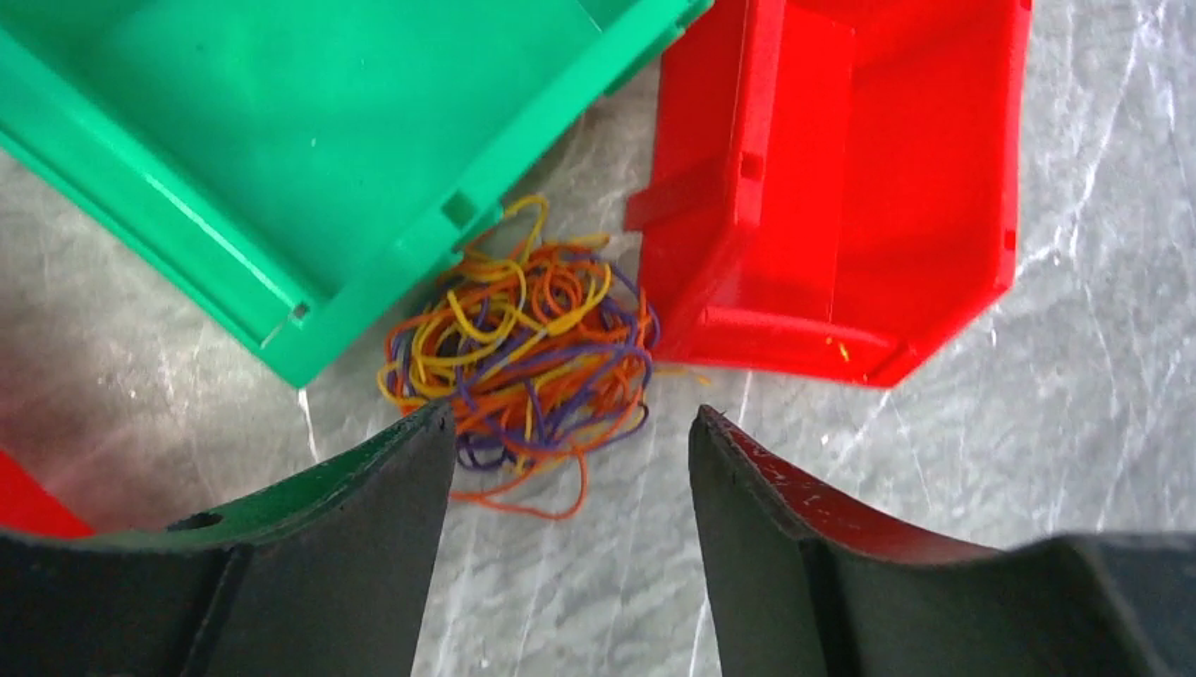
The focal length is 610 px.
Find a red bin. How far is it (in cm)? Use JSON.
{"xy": [862, 185], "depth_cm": 27.1}
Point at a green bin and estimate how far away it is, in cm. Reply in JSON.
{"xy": [325, 141], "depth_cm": 19.6}
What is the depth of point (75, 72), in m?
0.167
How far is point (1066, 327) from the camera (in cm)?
35.4
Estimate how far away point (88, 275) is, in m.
0.174
